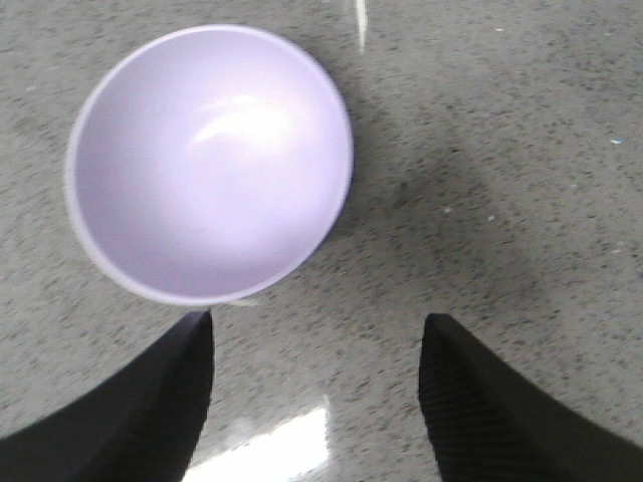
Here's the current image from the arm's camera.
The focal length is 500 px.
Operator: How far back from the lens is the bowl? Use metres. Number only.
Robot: 0.284
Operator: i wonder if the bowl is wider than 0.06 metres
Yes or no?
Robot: yes
